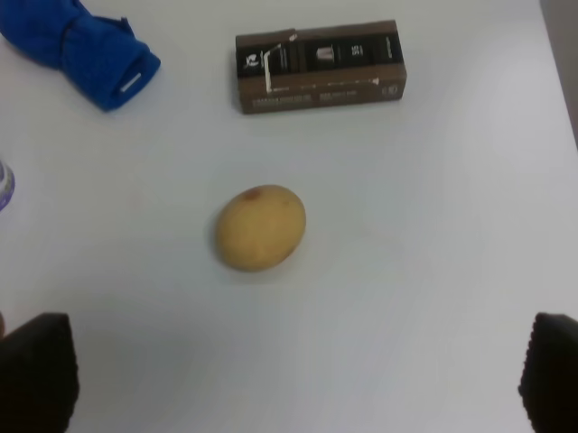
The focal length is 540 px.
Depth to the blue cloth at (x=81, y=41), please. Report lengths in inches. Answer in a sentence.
The camera sees the blue cloth at (x=81, y=41) at a depth of 19.1in.
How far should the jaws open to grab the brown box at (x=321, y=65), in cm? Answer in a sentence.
To fit around the brown box at (x=321, y=65), the fingers should spread 6.8cm.
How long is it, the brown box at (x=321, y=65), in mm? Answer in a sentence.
Along its longest axis, the brown box at (x=321, y=65) measures 144mm.
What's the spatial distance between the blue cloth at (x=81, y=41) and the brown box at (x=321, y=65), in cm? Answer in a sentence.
The estimated distance from the brown box at (x=321, y=65) to the blue cloth at (x=81, y=41) is 21.2cm.
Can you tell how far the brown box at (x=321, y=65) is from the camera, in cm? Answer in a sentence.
The brown box at (x=321, y=65) has a depth from the camera of 47.4cm.
